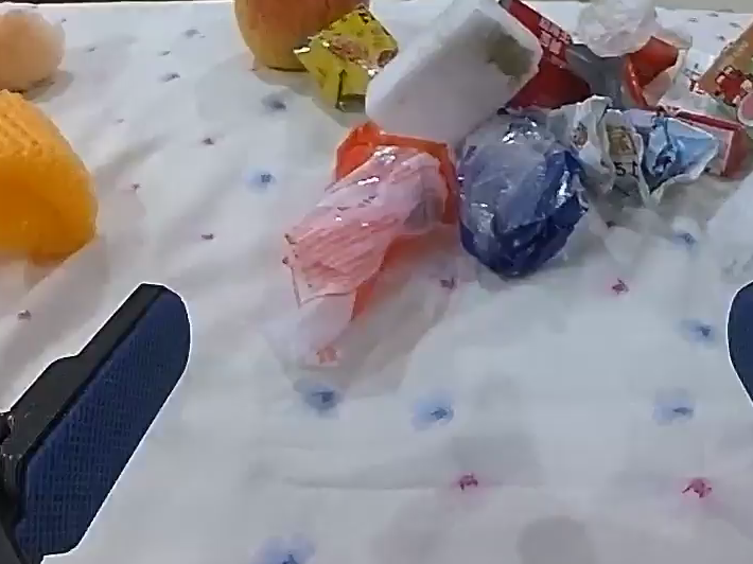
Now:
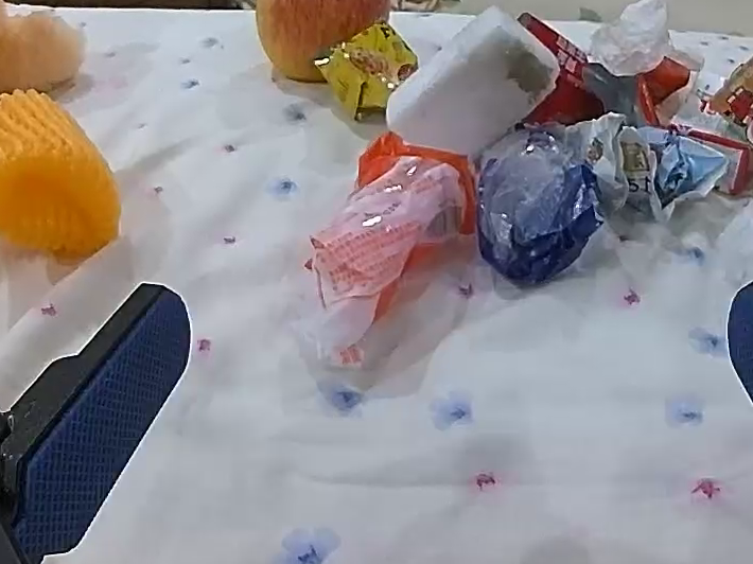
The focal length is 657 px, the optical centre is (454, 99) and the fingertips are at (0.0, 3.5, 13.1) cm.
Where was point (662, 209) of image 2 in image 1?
[650, 193]
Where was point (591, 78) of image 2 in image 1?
[575, 60]
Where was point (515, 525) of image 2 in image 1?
[498, 529]
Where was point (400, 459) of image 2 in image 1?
[380, 461]
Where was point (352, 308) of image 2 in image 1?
[327, 306]
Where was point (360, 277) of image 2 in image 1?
[334, 273]
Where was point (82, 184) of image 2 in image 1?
[53, 185]
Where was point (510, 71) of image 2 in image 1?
[490, 55]
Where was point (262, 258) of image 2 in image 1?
[238, 254]
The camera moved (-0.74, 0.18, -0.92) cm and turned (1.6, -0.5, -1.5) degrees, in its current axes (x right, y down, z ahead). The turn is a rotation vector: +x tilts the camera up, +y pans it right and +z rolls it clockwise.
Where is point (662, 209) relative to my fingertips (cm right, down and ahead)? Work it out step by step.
Same point in image 1: (650, 193)
Lens distortion: small
Corrected for the turn = (650, 193) rotated by (-1.6, 0.5, 1.5) degrees = (654, 217)
Shift in x = 654 - 662 = -8 px, too small to triangulate
Estimated depth: about 29.1 cm
Right of the camera: about 9.6 cm
Down from the camera: about 5.1 cm
From the fingertips = (right, down, depth) - fingertips = (9.6, 5.1, 29.1) - (0.0, 3.5, 13.1) = (9.6, 1.6, 16.0) cm
Between the fingers? no
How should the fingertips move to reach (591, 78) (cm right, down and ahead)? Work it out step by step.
Same point in image 1: (575, 60)
Lens distortion: small
Corrected for the turn = (575, 60) rotated by (-1.6, 0.5, 1.5) degrees = (582, 82)
Shift in x = 582 - 591 = -9 px, too small to triangulate
Estimated depth: about 36.9 cm
Right of the camera = (x - centre x) * depth / focal length = (591 - 454) * 36.9 / 657 = 7.7 cm
Down from the camera = (y - centre y) * depth / focal length = (78 - 99) * 36.9 / 657 = -1.2 cm
From the fingertips = (right, down, depth) - fingertips = (7.7, -1.2, 36.9) - (0.0, 3.5, 13.1) = (7.7, -4.7, 23.8) cm
Between the fingers? no
